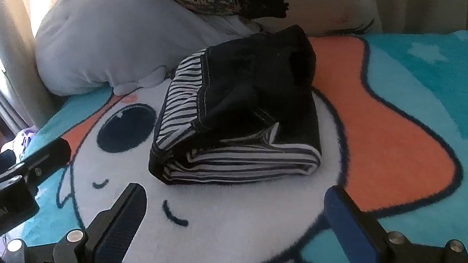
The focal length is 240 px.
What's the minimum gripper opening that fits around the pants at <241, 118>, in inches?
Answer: 5.4 inches.
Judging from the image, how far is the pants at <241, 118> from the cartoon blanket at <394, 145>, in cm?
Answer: 13.3 centimeters.
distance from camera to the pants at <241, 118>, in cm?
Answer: 18.2 centimeters.
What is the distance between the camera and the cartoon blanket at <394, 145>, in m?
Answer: 0.174 meters.
